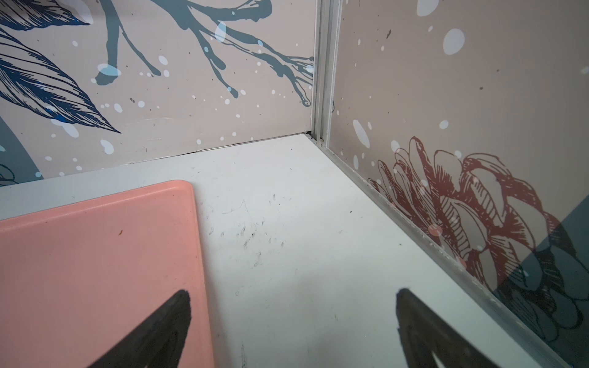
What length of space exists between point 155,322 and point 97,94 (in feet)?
1.505

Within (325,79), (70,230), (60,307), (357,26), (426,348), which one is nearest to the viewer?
(426,348)

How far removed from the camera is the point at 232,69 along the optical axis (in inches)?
16.60

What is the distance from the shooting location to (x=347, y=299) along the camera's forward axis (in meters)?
0.203

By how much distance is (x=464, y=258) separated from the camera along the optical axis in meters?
0.273

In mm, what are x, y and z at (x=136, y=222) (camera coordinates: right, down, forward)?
(-208, 52, 274)

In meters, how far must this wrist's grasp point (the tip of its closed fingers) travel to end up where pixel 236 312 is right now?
0.128

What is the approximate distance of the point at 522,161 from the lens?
0.195 meters

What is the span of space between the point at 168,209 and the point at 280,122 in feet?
1.043

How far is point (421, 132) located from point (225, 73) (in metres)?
0.371

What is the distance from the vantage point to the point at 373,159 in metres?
0.392

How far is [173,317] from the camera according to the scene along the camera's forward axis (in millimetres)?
80

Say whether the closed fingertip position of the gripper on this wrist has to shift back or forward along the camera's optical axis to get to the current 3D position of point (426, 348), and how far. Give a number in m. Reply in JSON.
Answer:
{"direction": "back", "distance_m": 0.020}

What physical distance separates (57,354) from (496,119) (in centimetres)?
43.6

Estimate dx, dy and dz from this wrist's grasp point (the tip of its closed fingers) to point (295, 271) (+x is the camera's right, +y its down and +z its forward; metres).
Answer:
(0.003, 0.042, 0.131)

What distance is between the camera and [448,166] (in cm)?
26.3

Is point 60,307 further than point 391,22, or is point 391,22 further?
point 391,22

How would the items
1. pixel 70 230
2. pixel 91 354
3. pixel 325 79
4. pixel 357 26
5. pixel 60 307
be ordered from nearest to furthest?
pixel 91 354, pixel 60 307, pixel 70 230, pixel 357 26, pixel 325 79

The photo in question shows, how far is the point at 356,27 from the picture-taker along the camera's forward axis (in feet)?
1.178

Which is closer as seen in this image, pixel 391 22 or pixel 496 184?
pixel 496 184

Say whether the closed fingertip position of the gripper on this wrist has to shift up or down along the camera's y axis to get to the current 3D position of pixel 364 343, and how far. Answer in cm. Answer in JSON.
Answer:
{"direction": "down", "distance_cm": 7.8}

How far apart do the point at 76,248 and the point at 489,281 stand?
49.5cm

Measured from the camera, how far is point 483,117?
21.6 centimetres

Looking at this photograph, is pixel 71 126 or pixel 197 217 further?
pixel 71 126

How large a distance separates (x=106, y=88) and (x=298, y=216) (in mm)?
400

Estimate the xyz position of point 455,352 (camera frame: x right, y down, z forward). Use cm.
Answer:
(4.8, 4.8, 6.1)

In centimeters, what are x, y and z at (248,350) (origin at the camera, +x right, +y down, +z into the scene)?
(-3.7, 13.1, 17.0)
